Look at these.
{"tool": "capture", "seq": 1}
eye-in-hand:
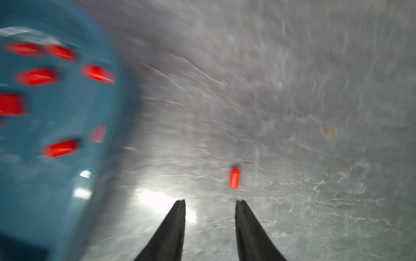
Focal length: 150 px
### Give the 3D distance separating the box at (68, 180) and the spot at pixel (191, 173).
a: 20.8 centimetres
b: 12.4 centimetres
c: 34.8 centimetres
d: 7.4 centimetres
b

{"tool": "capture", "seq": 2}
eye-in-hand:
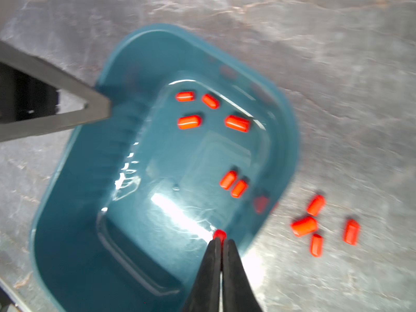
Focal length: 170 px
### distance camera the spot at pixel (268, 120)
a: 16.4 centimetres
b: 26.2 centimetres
a

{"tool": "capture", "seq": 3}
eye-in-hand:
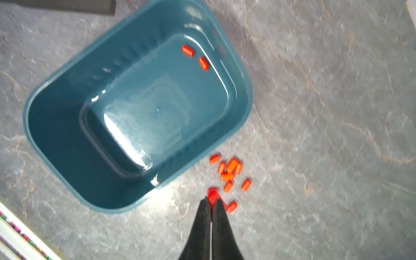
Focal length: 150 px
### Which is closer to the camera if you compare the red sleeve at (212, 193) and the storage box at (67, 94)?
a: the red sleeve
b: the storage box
b

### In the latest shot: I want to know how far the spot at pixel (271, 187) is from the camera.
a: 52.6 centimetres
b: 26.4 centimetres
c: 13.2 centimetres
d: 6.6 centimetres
b

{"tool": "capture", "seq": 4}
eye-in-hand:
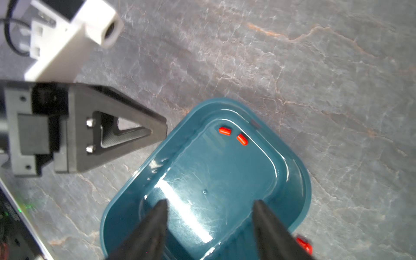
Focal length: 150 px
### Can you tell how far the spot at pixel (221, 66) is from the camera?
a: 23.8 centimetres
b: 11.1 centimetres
a

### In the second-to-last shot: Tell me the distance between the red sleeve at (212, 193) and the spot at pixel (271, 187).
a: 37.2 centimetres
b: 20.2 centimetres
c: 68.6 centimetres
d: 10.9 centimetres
d

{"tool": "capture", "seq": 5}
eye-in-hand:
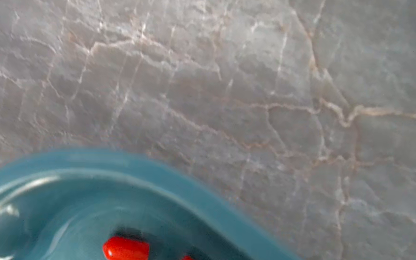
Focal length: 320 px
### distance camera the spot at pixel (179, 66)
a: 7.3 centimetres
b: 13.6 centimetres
b

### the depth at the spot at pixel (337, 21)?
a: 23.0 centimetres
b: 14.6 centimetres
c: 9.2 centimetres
b

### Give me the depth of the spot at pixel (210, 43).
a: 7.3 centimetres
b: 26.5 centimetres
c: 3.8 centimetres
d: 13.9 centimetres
d

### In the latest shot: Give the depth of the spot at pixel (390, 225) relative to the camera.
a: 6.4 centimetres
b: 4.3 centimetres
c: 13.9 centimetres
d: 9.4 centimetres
c

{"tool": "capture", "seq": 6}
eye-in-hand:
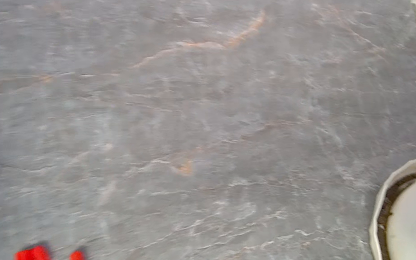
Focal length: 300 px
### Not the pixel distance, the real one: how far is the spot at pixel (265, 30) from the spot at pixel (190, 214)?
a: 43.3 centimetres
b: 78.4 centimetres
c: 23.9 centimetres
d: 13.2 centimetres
c

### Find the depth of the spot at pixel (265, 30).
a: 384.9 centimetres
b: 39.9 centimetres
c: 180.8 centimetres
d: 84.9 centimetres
b

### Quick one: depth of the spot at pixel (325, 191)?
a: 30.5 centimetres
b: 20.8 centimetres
a

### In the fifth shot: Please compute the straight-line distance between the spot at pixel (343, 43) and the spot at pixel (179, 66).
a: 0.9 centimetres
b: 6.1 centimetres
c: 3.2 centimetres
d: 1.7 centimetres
b

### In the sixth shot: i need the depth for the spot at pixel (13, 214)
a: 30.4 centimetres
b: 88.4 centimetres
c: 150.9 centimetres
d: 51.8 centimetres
a

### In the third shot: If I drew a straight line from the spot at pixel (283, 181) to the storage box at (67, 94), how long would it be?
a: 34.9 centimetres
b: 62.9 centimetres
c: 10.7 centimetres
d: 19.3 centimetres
a

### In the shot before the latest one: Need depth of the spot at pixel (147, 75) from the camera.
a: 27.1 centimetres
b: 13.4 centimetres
b

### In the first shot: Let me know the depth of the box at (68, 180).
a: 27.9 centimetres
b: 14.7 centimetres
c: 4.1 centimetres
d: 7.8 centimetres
b

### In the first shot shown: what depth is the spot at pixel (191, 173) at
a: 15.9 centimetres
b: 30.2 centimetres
a

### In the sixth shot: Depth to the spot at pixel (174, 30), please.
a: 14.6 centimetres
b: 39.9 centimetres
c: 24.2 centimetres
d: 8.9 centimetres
b

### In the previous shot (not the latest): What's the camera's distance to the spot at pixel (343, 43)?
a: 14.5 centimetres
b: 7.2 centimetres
a

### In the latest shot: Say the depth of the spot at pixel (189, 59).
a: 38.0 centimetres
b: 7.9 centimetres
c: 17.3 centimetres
a

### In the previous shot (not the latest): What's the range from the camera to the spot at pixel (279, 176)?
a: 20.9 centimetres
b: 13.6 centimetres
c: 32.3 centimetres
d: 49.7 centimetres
b

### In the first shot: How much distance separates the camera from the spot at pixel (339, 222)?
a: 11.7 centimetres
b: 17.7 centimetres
b

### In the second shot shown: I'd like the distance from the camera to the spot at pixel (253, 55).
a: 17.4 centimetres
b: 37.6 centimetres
a

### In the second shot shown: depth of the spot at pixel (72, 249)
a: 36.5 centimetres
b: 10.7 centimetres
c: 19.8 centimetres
c

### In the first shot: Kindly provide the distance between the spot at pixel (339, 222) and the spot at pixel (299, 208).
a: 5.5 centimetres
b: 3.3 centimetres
a

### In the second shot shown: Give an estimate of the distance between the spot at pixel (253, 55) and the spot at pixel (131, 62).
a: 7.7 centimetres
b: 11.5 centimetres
b

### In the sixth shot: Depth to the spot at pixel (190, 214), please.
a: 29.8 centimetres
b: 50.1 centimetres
a

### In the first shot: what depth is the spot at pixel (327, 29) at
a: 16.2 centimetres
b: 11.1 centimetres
a

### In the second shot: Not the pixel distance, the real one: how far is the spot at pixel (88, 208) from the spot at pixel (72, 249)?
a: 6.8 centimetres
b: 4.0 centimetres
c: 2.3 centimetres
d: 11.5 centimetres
b

